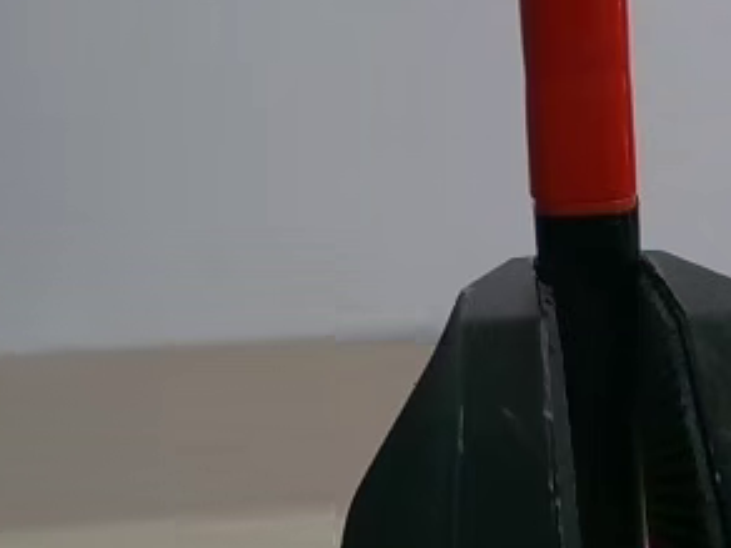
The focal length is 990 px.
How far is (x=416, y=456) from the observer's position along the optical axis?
7.0cm

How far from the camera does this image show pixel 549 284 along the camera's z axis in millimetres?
94

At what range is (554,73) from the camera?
91 millimetres

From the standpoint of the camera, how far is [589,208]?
0.092 m

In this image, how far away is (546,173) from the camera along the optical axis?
0.094 meters

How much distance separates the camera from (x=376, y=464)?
0.234ft

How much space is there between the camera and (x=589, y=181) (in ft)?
0.301
